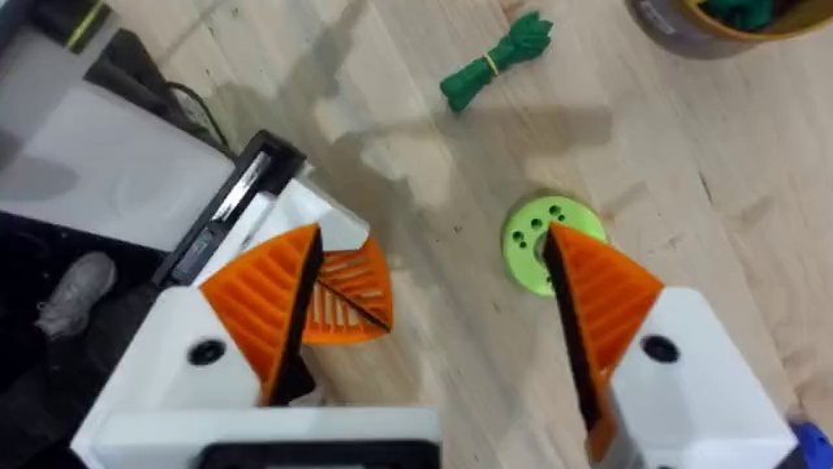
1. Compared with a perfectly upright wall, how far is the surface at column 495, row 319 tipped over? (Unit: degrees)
90 deg
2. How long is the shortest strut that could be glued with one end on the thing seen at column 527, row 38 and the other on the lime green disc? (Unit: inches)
3.8 inches
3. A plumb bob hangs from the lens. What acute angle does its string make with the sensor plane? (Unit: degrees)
76 deg
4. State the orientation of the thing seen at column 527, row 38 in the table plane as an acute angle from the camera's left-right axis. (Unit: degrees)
39 deg
